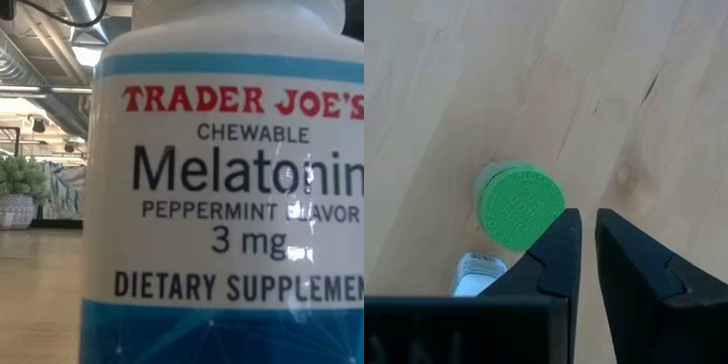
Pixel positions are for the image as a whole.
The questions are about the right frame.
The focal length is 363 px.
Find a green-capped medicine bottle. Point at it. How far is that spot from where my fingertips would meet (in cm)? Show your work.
Where the fingertips would meet: at (586, 230), depth ≈ 11.0 cm
Green-capped medicine bottle: at (522, 207), depth ≈ 18.8 cm
Ahead = object depth − fingertip depth = 18.8 − 11.0 = 7.8 cm
Right of the fingertips ≈ -2.6 cm
Down from the fingertips ≈ 0.2 cm
Total distance = √(ahead² + right² + down²) = √(7.8² + (-2.6)² + 0.2²) = 8.2 cm
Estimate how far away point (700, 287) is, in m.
0.062
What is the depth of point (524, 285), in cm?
6.2
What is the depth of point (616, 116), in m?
0.301
